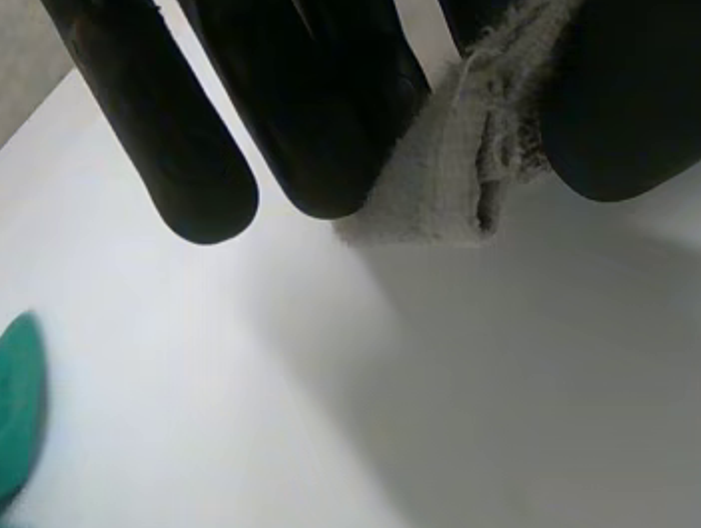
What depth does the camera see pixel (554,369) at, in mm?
The distance from the camera to pixel (554,369) is 158 mm.
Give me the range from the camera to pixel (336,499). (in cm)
Pixel (336,499) has a depth from the camera of 17.7 cm.
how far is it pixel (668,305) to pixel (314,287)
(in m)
The vector from pixel (668,305) to pixel (314,287) has a length of 0.107 m.
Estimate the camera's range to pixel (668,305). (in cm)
Along the camera's viewing axis, pixel (668,305) is 15.0 cm out.
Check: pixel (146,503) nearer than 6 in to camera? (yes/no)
No.
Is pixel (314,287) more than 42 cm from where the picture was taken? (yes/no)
No.
